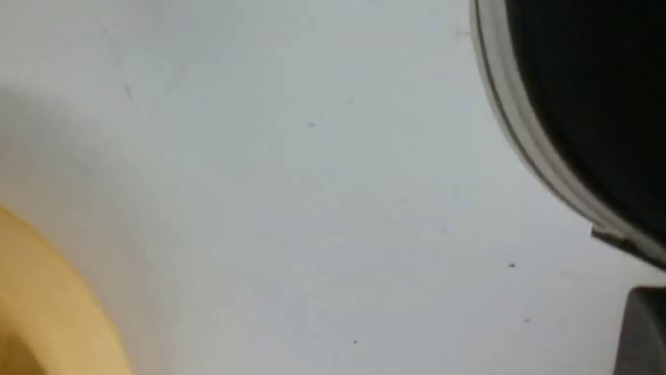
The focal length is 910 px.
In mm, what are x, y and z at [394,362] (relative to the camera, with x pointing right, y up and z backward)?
(15, -41, -218)

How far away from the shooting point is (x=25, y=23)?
213 millimetres

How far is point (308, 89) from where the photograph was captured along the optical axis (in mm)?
213

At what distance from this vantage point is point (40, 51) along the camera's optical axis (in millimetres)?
213

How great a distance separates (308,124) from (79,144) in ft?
0.178

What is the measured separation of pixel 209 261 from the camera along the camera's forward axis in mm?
217

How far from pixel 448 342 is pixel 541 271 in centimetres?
2.7

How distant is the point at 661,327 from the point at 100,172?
0.475 feet

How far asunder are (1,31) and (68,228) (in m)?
0.049

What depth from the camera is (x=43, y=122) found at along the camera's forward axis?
0.704 ft

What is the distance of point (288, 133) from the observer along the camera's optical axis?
0.702 feet

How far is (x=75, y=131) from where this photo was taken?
21.5 centimetres

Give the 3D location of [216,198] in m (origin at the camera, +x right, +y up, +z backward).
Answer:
(-0.027, -0.003, -0.216)

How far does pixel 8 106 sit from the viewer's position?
0.703ft

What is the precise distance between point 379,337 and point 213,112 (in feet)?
0.216

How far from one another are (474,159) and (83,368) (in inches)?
3.88

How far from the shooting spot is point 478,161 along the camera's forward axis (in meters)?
0.214

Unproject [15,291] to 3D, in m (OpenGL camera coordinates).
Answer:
(-0.065, -0.021, -0.189)
